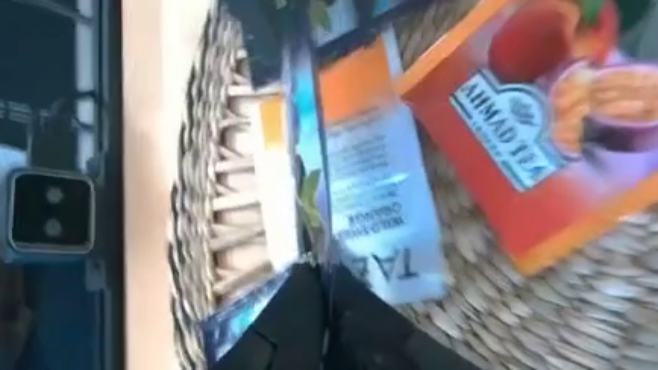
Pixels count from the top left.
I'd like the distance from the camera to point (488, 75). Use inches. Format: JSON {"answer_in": 5.2}
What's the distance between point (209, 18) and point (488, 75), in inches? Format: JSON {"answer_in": 5.5}
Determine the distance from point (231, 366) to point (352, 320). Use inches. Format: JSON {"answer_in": 1.1}
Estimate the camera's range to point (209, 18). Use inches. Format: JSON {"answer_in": 8.8}
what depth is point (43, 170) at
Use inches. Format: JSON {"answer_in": 9.7}
